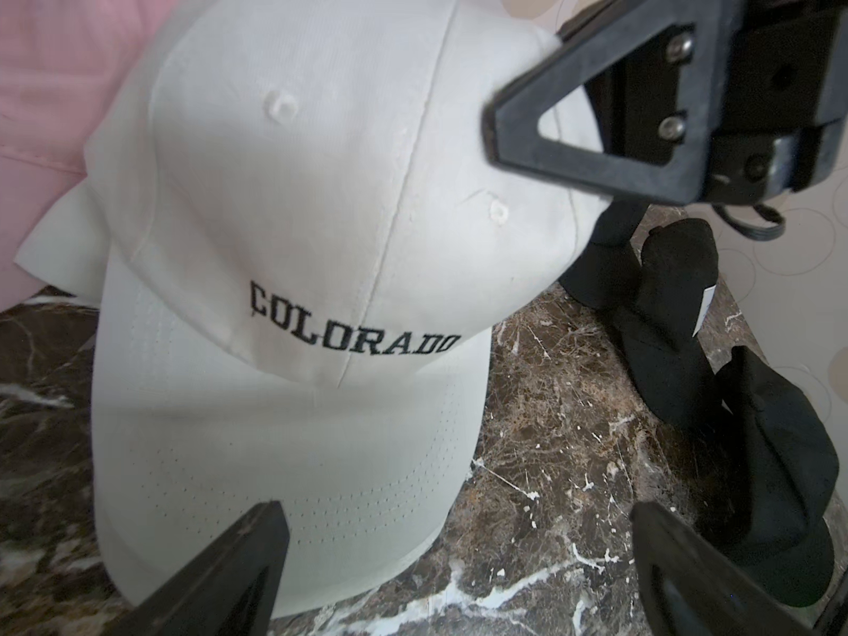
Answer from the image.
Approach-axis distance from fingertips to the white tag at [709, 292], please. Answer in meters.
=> 0.269 metres
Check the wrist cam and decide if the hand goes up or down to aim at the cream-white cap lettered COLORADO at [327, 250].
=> up
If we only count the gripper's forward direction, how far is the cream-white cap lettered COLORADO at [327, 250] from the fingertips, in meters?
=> 0.037 metres
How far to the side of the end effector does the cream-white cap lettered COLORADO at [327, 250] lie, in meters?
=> left: 0.037 metres
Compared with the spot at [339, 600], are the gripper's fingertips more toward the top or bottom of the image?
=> top
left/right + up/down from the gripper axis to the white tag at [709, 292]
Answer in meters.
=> right: 0.257 metres and down: 0.055 metres
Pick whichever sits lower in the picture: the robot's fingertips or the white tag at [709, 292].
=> the robot's fingertips
